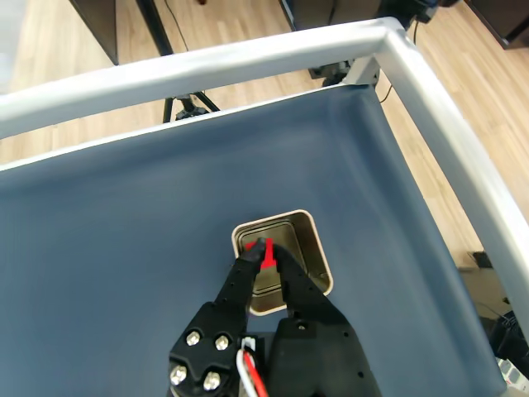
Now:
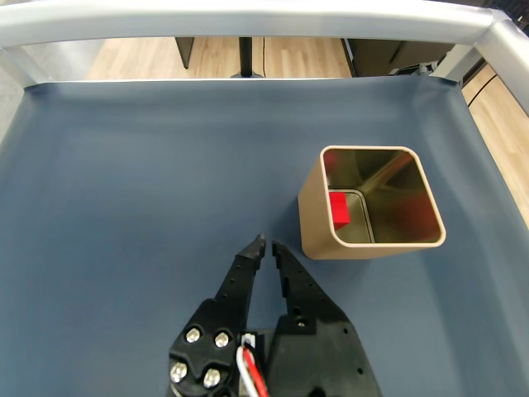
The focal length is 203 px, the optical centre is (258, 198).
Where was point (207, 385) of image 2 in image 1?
on the gripper
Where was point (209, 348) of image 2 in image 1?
on the gripper
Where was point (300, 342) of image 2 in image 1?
on the gripper
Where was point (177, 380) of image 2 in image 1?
on the gripper
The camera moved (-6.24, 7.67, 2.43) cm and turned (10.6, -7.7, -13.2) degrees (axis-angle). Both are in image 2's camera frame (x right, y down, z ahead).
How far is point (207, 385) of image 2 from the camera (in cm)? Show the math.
In image 1: it moves with the camera, so can't triangulate
Estimated depth ≈ 6.6 cm
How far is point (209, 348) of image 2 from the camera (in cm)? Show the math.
In image 1: it moves with the camera, so can't triangulate
Estimated depth ≈ 7.3 cm
